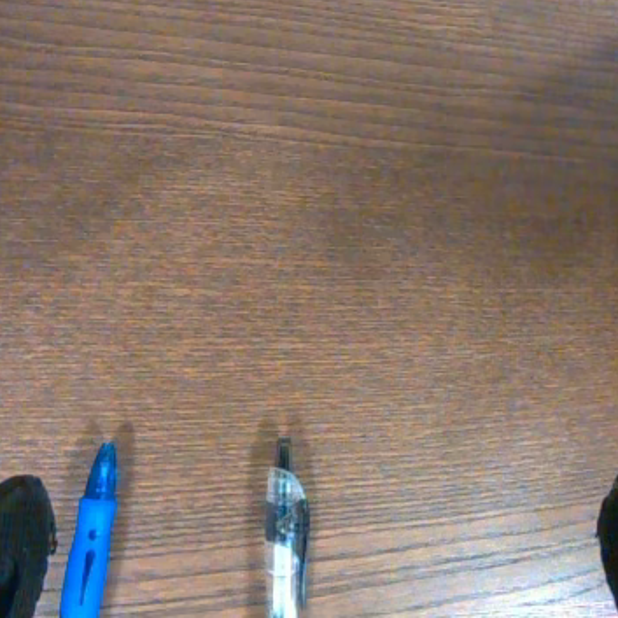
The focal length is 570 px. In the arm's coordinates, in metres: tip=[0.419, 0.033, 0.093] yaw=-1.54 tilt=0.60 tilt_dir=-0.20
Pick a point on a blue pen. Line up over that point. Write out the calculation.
Blue pen: at (83, 585)
Where the gripper would land: (286, 438)
Error right in the picture ≈ -0.061 m
Error up in the picture ≈ -0.042 m
Picture right, in the arm's axes = (cos(yaw), sin(yaw)) = (cos(-1.54), sin(-1.54)) = (0.031, -1.000)
Picture up, in the arm's axes = (-sin(yaw), cos(yaw)) = (1.000, 0.031)
Move = error right × picture right + error up × picture up = -0.061 × (0.031, -1.000) + (-0.042) × (1.000, 0.031) = (-0.044, 0.060) m
Goal = tip + move = (0.419, 0.033) + (-0.044, 0.060) = (0.375, 0.093) m
Length of the move = √((-0.044)² + 0.060²) = 0.074 m
Lined up before moving (within 0.02 m)? 0.074 ≥ 0.02, so no
